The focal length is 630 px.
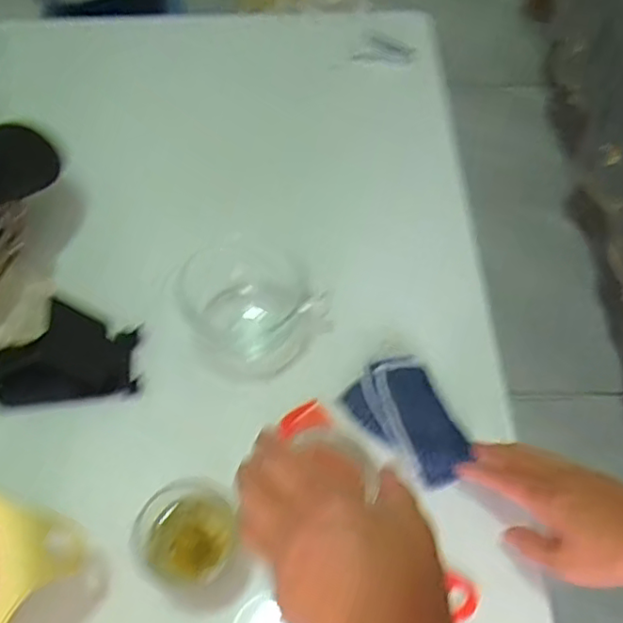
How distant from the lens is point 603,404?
1086mm

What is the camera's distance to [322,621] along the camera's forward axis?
256 mm

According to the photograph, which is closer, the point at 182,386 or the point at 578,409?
the point at 182,386

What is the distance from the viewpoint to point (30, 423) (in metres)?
0.551

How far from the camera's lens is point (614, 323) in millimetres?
1166

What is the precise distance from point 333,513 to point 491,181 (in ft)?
3.701

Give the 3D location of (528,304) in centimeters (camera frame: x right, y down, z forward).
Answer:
(45.1, -1.5, 130.8)

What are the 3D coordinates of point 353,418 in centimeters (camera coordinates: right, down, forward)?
(3.7, 9.4, 55.4)

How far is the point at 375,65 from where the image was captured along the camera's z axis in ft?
2.674

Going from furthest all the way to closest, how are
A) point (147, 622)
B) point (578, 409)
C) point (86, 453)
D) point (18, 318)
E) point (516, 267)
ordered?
point (516, 267) > point (578, 409) > point (18, 318) > point (86, 453) > point (147, 622)

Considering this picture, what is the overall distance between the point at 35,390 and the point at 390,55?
58.7 centimetres

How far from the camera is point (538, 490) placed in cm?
43.6

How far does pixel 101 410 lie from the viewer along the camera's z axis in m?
0.556

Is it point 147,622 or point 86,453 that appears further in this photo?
point 86,453

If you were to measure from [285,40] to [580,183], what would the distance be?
0.774 metres

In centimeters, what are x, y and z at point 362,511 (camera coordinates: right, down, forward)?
(2.3, 8.8, 27.8)

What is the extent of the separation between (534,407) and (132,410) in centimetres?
75.7

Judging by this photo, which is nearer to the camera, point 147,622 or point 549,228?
point 147,622

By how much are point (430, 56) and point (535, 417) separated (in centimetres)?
61.9

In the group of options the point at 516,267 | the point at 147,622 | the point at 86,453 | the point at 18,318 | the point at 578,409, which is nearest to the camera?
the point at 147,622

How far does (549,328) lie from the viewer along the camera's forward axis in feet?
4.327

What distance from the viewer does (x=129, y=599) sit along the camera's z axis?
471mm

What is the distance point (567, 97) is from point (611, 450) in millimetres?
701
